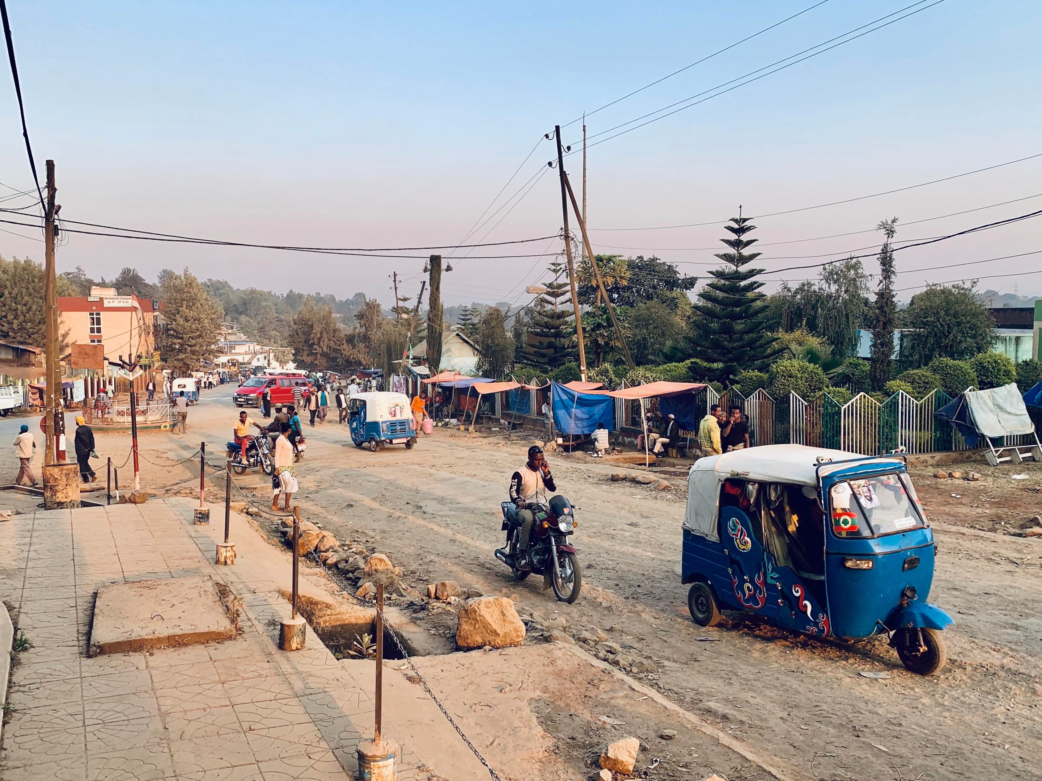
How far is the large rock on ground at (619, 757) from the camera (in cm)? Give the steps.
Edge pixels: (599, 756), (637, 756)
Real size ≈ 22.4 cm
Apparent size = 637 - 599 = 38 px
Focal length ≈ 780 px
Distance from the camera = focal length * real size / apparent size = 780 * 22.4 / 38 = 459.8 cm
